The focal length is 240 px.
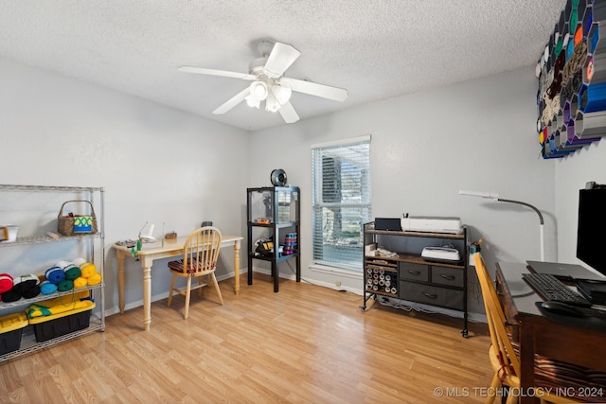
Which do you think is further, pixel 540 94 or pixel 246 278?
pixel 246 278

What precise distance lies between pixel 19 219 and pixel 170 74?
1.84 m

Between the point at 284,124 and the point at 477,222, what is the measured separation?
9.41 ft

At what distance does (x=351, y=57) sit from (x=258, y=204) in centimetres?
225

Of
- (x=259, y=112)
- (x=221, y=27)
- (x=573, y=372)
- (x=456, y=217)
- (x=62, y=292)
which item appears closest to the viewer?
(x=573, y=372)

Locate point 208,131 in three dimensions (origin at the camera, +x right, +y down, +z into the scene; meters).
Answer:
(-1.39, -1.04, 3.62)

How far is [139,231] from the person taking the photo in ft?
9.41

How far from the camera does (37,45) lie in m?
1.91

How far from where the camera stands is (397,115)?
288 centimetres

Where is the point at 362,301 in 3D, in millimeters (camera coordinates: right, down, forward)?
(714, 1200, 2955)

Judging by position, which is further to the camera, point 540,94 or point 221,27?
point 540,94

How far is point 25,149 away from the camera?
2.15 m

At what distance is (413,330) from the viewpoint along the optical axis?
7.48 feet

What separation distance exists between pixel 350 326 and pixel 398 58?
2472 millimetres

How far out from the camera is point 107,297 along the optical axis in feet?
8.58

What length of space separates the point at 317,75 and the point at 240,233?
2.75m

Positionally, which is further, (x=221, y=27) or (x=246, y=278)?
(x=246, y=278)

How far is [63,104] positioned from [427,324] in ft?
13.5

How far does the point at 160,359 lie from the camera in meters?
1.88

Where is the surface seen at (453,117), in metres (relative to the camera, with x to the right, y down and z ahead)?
(1.57, -0.88, 2.56)

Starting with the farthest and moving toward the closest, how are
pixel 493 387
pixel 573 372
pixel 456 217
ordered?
pixel 456 217 → pixel 493 387 → pixel 573 372

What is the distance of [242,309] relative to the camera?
8.95 feet

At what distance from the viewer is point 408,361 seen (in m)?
1.83
